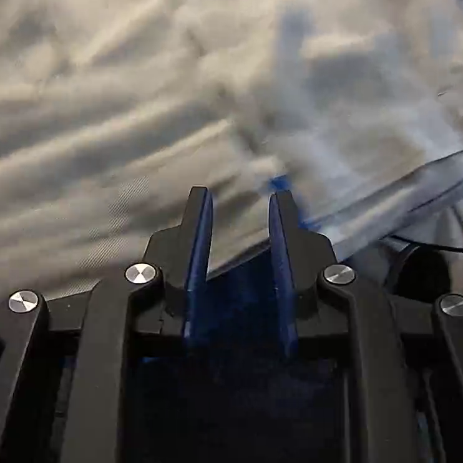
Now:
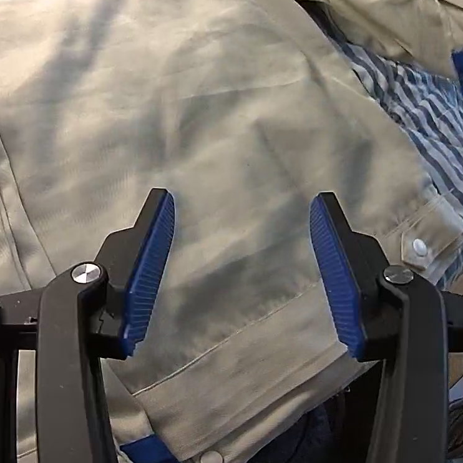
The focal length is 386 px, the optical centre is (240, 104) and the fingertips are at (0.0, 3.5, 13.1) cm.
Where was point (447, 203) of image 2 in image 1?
out of view
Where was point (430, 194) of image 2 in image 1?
out of view
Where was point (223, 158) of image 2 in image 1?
out of view
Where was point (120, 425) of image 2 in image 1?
[252, 166]
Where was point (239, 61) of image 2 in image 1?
out of view
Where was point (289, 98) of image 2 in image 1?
out of view
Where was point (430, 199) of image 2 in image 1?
out of view
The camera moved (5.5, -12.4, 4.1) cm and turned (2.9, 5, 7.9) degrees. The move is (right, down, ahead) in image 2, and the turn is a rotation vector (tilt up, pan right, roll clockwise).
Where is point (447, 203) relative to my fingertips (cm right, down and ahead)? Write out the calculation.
Match in image 1: out of view, so can't triangulate
Depth by eye ≈ 29.3 cm
Right of the camera ≈ 18.1 cm
Down from the camera ≈ 8.6 cm
From the fingertips = (right, down, depth) - fingertips = (18.1, 8.6, 29.3) - (0.0, 3.5, 13.1) = (18.1, 5.1, 16.2) cm
Between the fingers? no
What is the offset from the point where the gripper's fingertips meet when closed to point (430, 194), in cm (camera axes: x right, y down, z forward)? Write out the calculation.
Match in image 1: out of view, so can't triangulate
Depth by eye ≈ 29.1 cm
Right of the camera ≈ 16.0 cm
Down from the camera ≈ 7.6 cm
From the fingertips = (right, down, depth) - fingertips = (16.0, 7.6, 29.1) - (0.0, 3.5, 13.1) = (16.0, 4.1, 16.0) cm
Between the fingers? no
